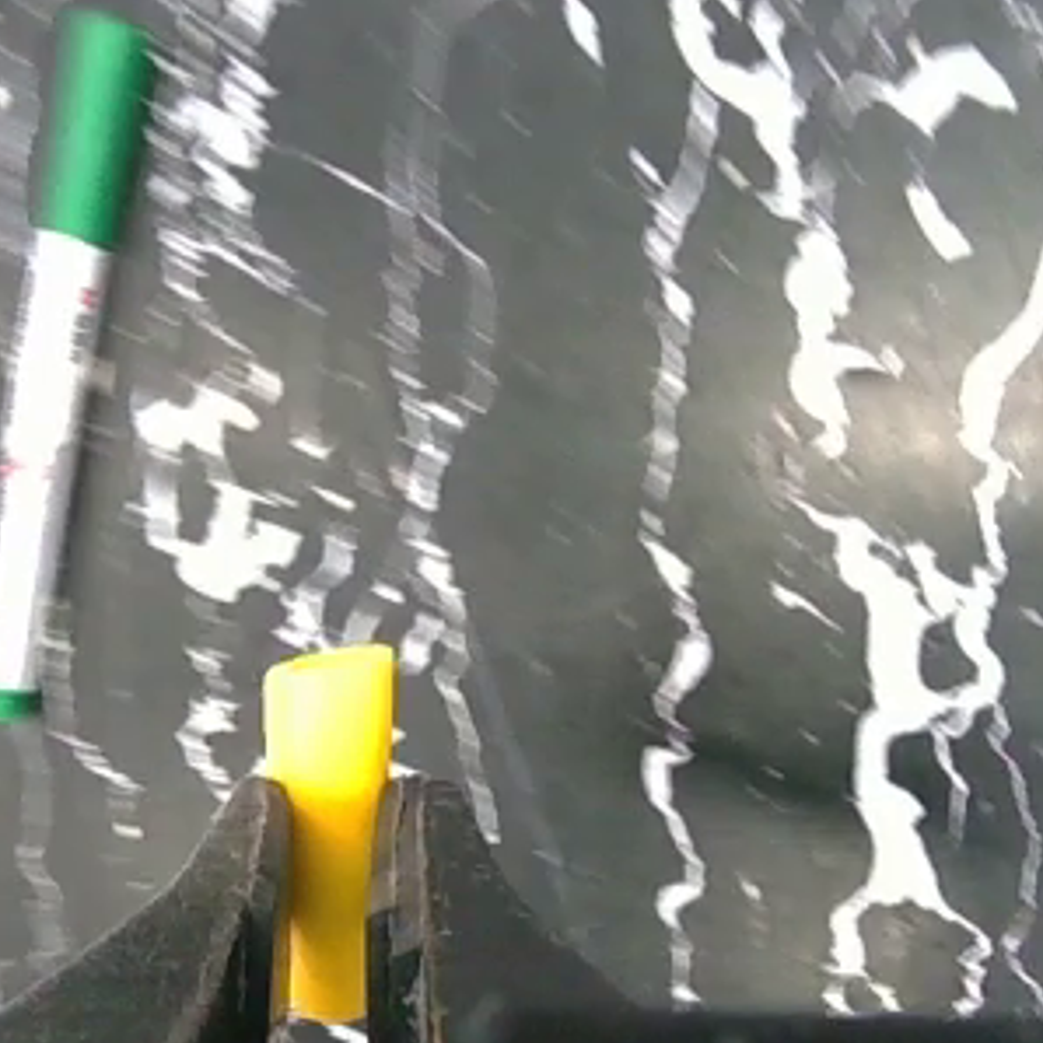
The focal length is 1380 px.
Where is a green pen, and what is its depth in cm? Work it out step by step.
Pixel: (96, 127)
Edges: (5, 718), (113, 20)
Size in pixels = √((113 − 5)² + (718 − 20)²) = 706 px
Physical size ≈ 14.0 cm
Distance from the camera = focal length × physical size ÷ size in pixels = 1380 × 14.0 ÷ 706 = 27.4 cm
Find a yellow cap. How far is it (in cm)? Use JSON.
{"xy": [330, 705], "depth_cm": 13.9}
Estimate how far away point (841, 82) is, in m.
0.219
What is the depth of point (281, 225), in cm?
26.2
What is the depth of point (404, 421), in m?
0.255
